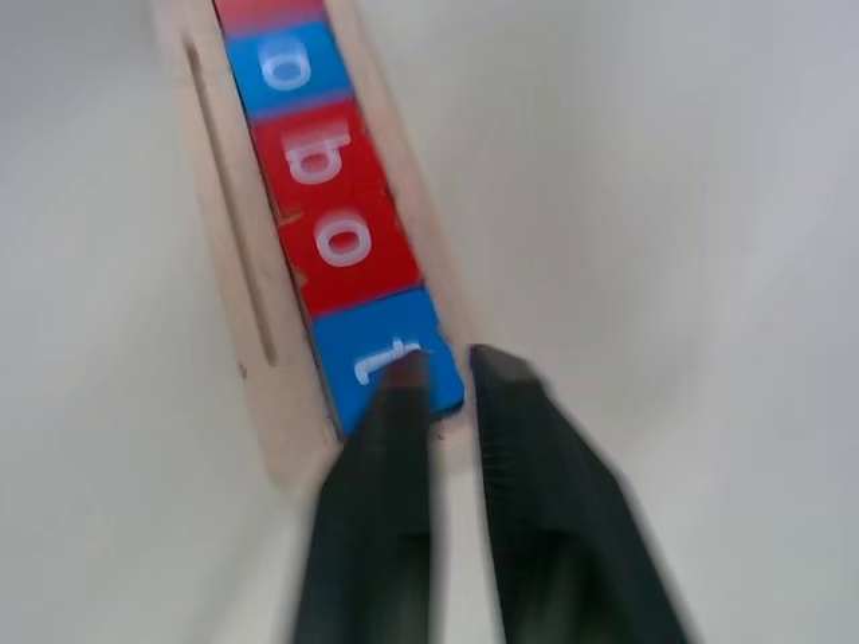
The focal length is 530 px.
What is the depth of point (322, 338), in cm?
12.1
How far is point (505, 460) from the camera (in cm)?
7.0
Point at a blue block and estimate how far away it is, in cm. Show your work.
Pixel: (287, 70)
Endpoints: (237, 81), (338, 56)
Size in pixels = sqrt((338 - 237)^2 + (81 - 56)^2) = 104 px
Physical size ≈ 3.0 cm
Distance = focal length * physical size / size in pixels = 530 * 3.0 / 104 = 15.3 cm
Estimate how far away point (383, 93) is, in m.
0.158
